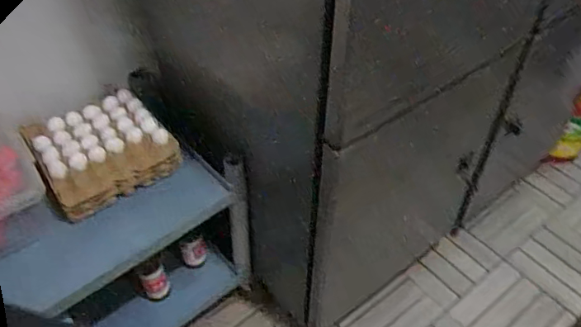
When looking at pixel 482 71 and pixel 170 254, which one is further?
pixel 170 254

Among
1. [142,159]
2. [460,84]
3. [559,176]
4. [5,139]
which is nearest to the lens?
[460,84]

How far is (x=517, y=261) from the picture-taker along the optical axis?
6.050 ft

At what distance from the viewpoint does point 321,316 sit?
1.612m

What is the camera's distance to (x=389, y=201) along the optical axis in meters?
1.506

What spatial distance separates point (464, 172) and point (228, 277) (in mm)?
771

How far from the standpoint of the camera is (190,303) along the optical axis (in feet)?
5.347

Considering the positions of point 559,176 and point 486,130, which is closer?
point 486,130

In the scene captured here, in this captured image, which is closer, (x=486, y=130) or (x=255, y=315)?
(x=486, y=130)

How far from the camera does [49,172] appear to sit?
1.344 metres

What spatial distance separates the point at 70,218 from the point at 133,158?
22.3 cm

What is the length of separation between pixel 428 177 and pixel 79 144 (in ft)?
3.108

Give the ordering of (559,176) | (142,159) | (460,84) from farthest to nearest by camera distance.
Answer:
(559,176)
(142,159)
(460,84)

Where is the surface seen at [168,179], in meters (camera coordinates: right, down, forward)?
(-0.316, 0.042, 1.353)

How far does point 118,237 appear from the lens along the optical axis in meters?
1.238

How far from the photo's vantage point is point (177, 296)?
1.624m

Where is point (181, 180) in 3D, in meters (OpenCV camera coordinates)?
(-0.282, 0.044, 1.353)

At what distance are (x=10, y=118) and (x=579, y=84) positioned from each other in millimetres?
1790

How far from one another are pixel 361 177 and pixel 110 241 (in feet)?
2.232

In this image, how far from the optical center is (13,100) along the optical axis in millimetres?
1547

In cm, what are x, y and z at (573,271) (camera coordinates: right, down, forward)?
(96.7, 36.7, 177.8)

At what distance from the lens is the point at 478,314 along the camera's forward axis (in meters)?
1.638

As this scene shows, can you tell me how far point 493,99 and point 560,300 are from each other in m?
0.848
